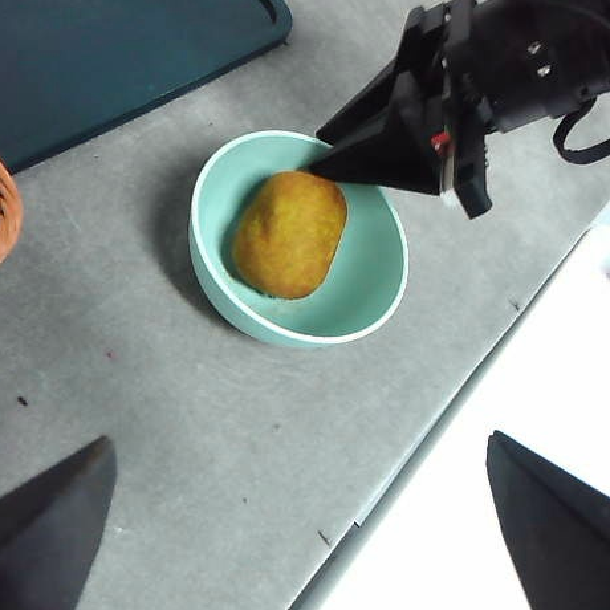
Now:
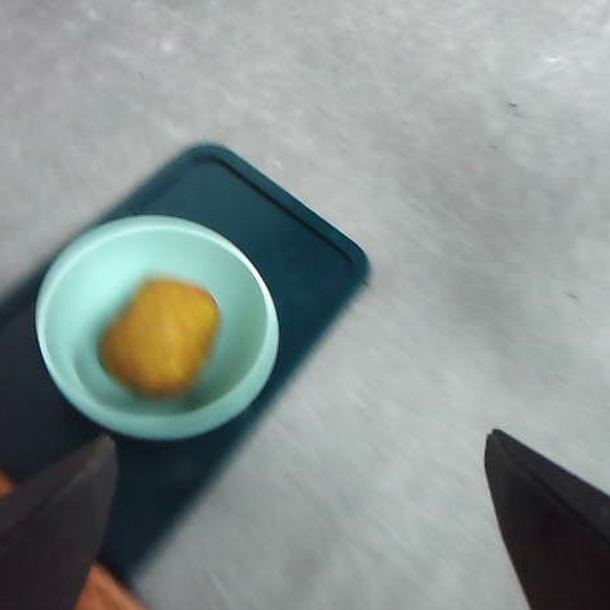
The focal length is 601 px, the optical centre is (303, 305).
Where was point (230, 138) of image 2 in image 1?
out of view
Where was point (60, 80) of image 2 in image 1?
out of view
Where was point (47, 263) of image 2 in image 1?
out of view
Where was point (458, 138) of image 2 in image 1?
out of view
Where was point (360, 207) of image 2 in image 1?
out of view
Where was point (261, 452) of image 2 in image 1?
[146, 138]
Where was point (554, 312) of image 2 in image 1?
hidden
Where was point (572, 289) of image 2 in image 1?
hidden
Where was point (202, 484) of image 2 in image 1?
[77, 140]
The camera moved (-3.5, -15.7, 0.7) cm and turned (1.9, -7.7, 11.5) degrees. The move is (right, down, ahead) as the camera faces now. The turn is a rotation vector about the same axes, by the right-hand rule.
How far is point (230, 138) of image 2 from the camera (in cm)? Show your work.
Match in image 1: out of view, so can't triangulate
Depth ≈ 46.5 cm
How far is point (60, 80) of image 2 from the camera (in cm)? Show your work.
Match in image 1: out of view, so can't triangulate
Depth ≈ 45.5 cm
